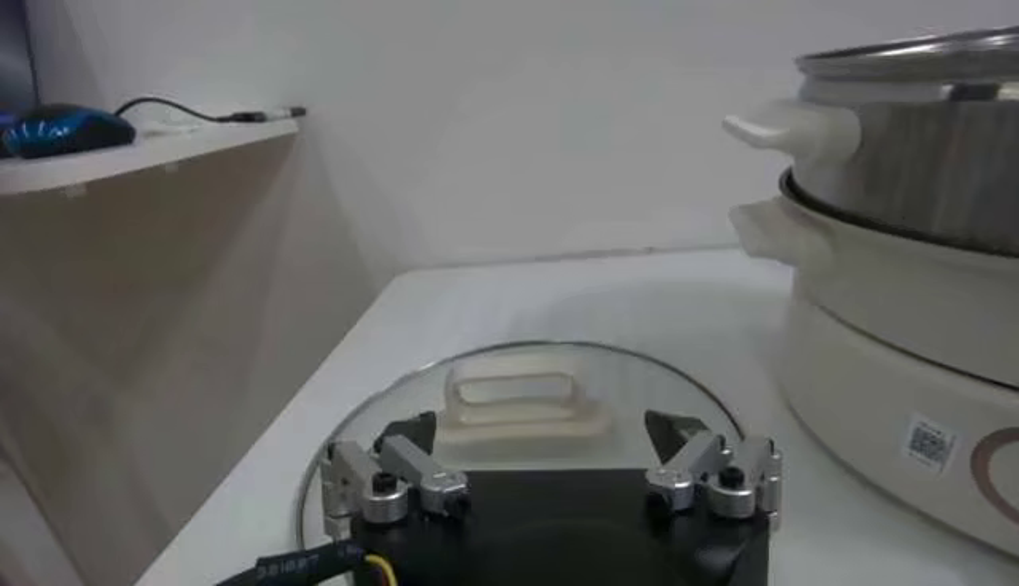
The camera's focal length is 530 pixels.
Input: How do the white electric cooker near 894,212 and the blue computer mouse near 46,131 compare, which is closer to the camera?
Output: the white electric cooker
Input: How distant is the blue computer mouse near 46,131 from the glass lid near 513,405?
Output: 424 millimeters
